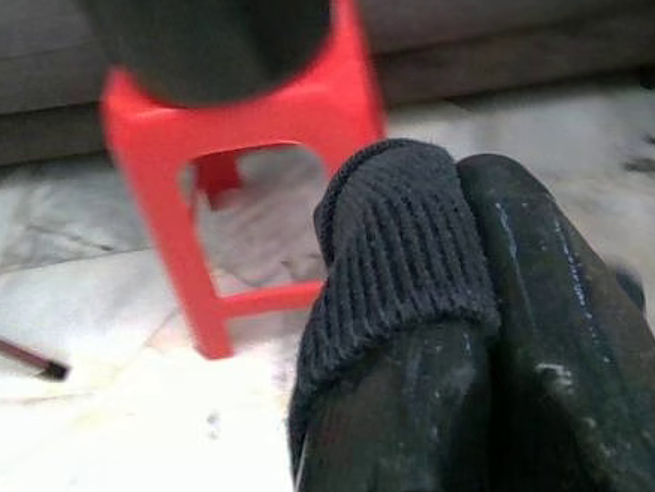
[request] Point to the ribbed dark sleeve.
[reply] <389, 280>
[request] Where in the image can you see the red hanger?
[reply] I don't see any red hanger in this image.
